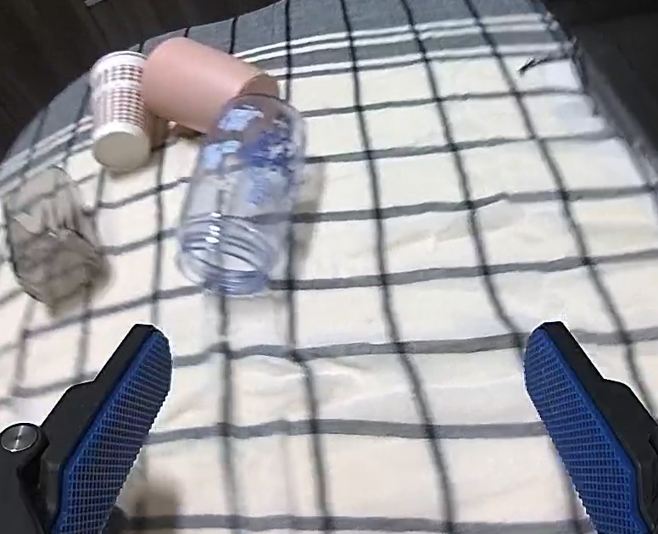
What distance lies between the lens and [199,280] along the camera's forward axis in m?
0.344

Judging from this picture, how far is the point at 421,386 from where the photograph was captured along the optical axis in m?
0.265

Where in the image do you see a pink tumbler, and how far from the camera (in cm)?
(203,86), 37.7 cm

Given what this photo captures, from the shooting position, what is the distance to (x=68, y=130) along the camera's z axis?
50.7 cm

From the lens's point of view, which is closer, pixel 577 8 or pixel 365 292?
pixel 365 292

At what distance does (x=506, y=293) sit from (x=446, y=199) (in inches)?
3.12

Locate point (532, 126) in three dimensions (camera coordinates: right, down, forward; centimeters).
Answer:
(14.4, -9.6, 33.9)

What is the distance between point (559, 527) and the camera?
20.3cm

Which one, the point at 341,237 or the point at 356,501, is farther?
the point at 341,237

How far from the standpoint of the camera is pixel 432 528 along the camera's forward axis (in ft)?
0.728

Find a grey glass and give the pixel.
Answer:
(52,240)

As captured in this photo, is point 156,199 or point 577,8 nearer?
point 156,199

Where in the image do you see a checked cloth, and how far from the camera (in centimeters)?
(424,201), 33.1 centimeters

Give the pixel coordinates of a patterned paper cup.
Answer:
(119,111)

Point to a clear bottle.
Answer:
(242, 191)

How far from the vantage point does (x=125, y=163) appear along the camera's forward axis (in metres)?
0.422

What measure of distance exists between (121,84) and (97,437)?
406 mm

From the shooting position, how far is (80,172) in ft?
1.493

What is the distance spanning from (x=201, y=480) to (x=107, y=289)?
0.549 ft

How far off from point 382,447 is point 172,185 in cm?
26.8

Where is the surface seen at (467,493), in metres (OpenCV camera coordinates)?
(0.064, 0.110, 0.227)

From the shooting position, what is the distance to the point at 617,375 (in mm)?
234
